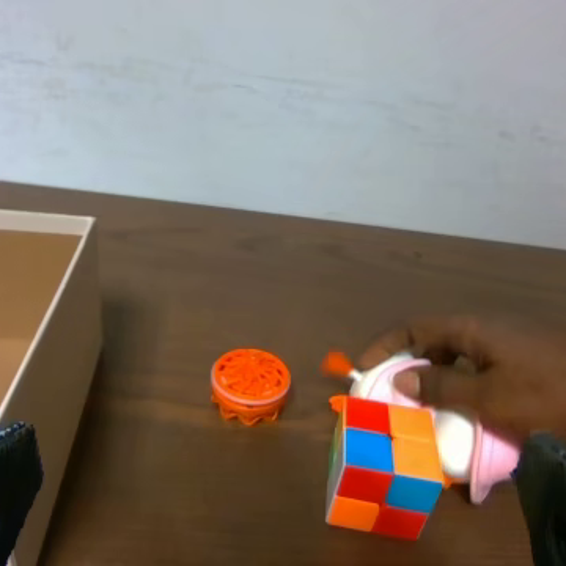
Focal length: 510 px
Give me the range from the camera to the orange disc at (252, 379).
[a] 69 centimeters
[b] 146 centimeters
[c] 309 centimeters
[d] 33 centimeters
d

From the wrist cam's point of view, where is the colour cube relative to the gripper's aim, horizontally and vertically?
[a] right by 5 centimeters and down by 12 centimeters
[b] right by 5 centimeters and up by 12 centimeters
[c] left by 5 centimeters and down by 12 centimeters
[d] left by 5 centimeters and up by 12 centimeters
a

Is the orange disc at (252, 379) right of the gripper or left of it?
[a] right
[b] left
b

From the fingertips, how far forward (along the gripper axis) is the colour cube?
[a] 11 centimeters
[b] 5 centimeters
a

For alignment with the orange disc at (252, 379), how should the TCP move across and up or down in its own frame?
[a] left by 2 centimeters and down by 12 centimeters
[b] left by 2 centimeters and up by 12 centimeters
a

